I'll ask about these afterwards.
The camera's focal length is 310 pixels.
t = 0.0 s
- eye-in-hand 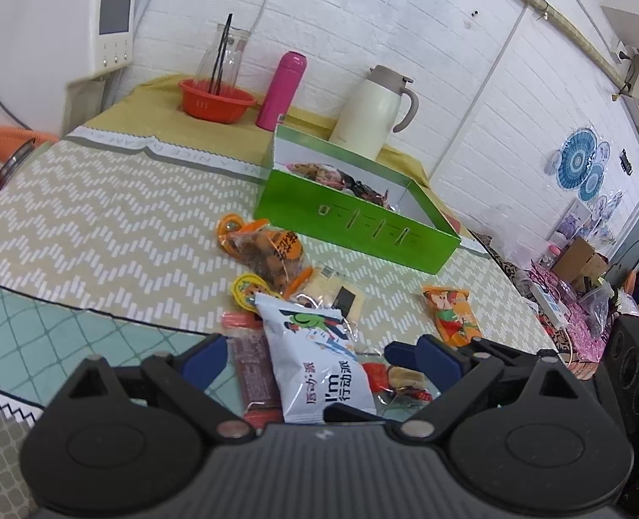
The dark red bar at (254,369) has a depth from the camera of 20.2cm.
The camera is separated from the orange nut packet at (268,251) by 26.8cm.
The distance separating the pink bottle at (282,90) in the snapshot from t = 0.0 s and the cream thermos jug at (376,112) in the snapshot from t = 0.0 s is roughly 22.6cm.
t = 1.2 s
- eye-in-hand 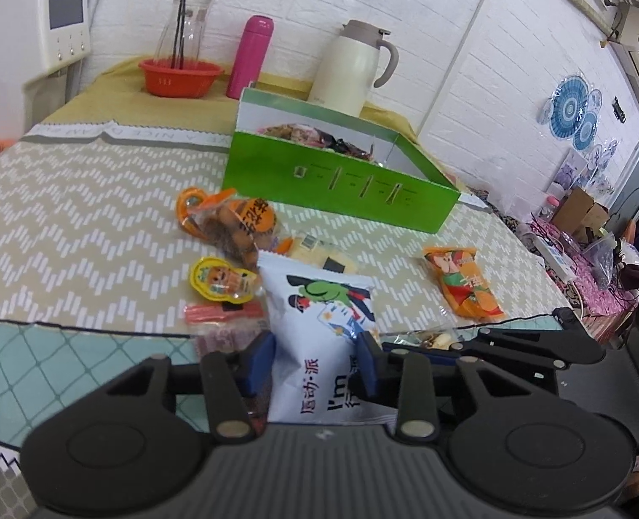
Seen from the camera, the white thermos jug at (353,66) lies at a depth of 58.9cm.
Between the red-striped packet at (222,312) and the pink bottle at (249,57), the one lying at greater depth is the pink bottle.
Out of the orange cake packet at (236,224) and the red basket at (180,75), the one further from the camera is the red basket.
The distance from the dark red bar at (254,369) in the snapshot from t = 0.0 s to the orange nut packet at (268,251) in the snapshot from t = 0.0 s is 10.5cm.
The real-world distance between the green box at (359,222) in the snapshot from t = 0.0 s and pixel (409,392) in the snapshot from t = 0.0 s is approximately 20.6cm.
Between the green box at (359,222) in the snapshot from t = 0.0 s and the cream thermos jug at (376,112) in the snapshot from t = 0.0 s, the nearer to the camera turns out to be the green box.
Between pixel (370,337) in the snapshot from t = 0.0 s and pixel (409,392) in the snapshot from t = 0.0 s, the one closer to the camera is pixel (409,392) in the snapshot from t = 0.0 s.
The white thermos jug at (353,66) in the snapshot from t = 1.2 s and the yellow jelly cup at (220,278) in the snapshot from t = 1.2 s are 60.0cm apart.
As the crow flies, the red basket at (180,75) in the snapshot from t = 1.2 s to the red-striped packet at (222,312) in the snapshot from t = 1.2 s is 48.9cm.
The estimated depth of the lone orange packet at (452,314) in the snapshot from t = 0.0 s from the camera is 33.4cm.
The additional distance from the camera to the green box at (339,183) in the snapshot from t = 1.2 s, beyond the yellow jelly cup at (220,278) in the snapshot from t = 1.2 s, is 12.1cm.
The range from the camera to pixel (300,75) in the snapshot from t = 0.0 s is 62.7cm.
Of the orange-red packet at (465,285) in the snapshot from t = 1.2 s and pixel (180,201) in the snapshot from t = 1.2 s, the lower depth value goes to pixel (180,201) in the snapshot from t = 1.2 s.
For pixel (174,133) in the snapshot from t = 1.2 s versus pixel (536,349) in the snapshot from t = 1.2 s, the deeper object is pixel (174,133) in the snapshot from t = 1.2 s.
